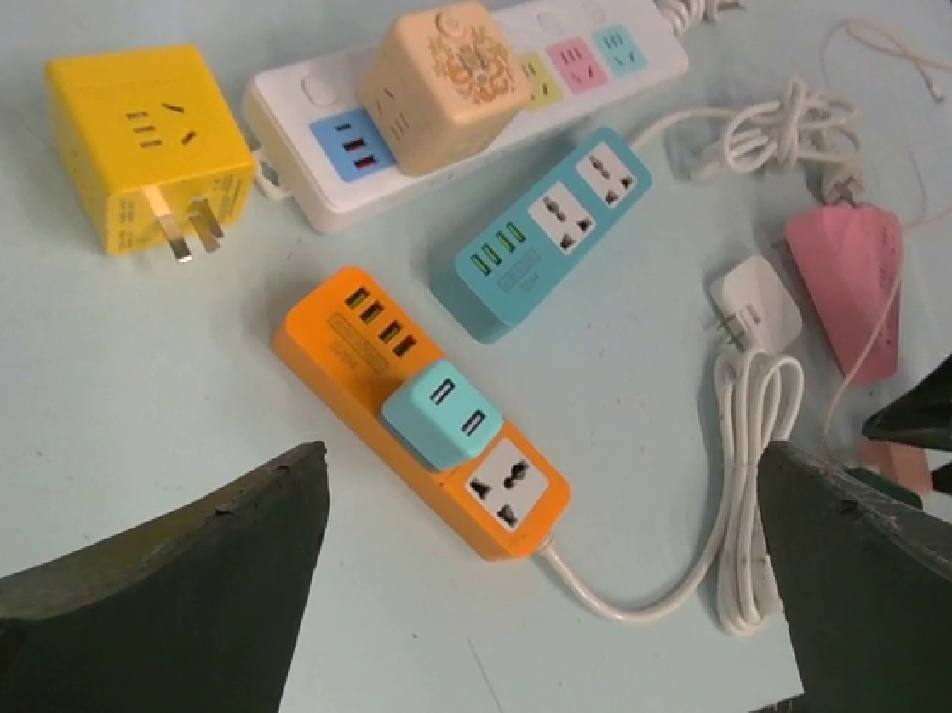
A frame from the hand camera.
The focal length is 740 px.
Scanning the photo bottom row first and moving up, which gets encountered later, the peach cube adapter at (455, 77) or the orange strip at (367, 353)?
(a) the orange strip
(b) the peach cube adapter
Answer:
b
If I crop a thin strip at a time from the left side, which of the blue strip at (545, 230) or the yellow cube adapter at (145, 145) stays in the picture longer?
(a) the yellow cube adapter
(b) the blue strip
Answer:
b
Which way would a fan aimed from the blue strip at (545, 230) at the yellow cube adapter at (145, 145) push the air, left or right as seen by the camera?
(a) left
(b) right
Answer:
a
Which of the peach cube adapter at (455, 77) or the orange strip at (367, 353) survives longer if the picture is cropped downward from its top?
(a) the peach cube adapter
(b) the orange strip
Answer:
b
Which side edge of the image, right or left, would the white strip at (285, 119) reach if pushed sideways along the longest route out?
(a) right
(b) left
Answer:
a
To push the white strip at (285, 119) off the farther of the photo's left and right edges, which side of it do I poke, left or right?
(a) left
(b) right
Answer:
a
